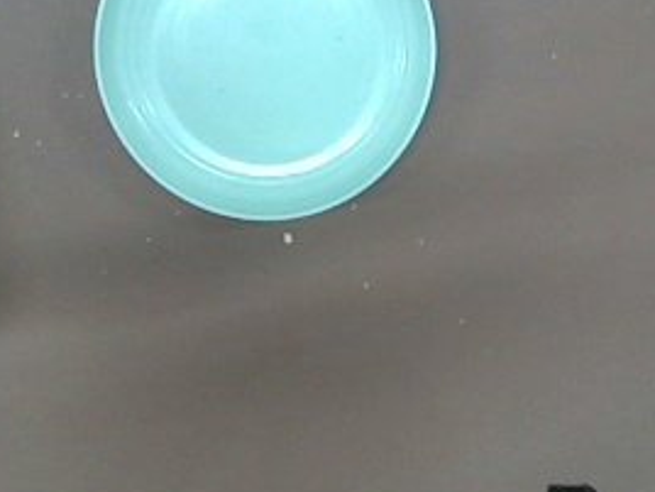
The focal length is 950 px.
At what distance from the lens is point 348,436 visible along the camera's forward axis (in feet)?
2.079

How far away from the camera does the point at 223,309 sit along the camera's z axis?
0.608 meters

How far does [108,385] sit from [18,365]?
59mm

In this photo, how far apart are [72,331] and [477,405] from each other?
0.265m

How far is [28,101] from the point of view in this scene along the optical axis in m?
0.568

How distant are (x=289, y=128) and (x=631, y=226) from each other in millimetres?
226

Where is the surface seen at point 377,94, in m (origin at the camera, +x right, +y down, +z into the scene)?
(0.030, -0.092, 0.564)

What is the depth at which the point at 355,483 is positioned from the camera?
64.3 centimetres

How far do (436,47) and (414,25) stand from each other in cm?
2.7

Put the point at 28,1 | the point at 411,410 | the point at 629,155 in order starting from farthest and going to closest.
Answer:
the point at 411,410, the point at 629,155, the point at 28,1

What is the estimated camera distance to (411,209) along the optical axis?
595 millimetres

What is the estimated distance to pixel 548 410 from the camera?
0.634m

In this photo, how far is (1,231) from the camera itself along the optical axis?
0.590 m

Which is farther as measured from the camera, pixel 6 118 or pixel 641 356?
pixel 641 356

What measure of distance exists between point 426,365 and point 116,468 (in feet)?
0.699

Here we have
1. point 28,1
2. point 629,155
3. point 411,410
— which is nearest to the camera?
point 28,1

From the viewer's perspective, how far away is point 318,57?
0.561 metres

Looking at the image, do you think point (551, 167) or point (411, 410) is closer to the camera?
point (551, 167)

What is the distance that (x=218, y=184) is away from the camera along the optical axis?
1.883 ft

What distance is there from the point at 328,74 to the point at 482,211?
0.131 metres

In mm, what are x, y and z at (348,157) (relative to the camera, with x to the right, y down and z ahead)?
(13, -54, 573)

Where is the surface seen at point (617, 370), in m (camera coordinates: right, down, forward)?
(0.189, 0.080, 0.628)

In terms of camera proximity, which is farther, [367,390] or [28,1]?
[367,390]
